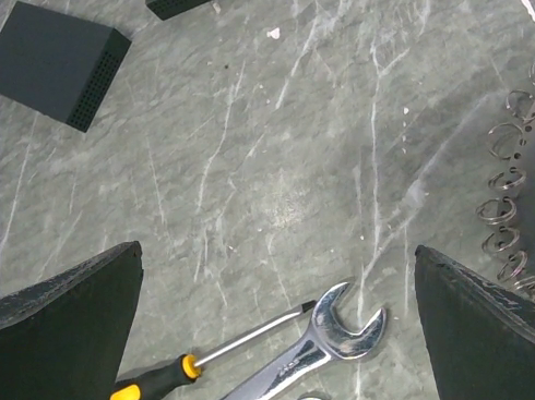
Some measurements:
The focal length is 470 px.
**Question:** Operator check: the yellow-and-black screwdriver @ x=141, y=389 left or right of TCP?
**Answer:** Left

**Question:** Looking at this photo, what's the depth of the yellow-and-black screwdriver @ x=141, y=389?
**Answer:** 0.333 m

